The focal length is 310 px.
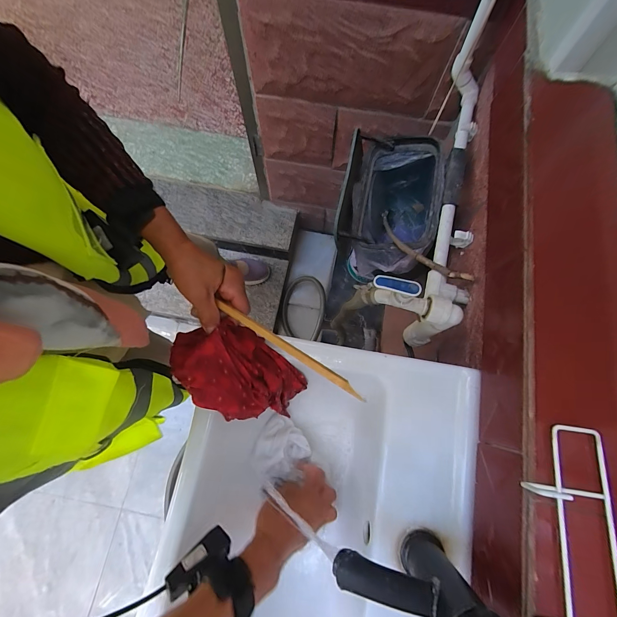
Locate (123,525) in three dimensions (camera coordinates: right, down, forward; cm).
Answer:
(-61.2, 71.9, 102.5)

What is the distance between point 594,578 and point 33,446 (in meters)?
0.435

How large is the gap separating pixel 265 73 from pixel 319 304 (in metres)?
0.732

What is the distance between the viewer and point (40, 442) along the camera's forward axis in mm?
228

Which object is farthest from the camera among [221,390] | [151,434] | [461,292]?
[461,292]

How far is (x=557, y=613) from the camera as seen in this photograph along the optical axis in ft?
0.762

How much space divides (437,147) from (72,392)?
0.703 metres

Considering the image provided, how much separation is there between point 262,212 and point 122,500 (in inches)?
43.83

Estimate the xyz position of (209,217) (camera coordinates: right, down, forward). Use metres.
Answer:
(-0.376, -0.344, 1.176)

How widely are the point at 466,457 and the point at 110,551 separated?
48.19 inches

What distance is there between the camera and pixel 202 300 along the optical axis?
13.79 inches

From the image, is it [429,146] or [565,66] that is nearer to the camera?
[565,66]

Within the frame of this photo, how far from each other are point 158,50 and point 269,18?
1247mm

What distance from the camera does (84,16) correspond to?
151.9 centimetres

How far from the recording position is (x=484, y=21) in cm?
49.0

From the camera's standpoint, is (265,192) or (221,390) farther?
(265,192)

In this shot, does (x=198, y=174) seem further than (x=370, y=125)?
Yes

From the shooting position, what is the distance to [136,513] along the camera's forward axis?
1.029 m

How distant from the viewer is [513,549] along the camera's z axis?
282 millimetres

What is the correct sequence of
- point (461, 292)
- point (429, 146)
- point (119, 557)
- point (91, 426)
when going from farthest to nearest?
point (119, 557) → point (429, 146) → point (461, 292) → point (91, 426)

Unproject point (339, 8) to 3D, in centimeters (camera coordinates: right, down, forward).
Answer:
(5.5, -54.1, 55.8)

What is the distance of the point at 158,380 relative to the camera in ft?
1.402

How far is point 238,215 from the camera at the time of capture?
1172mm
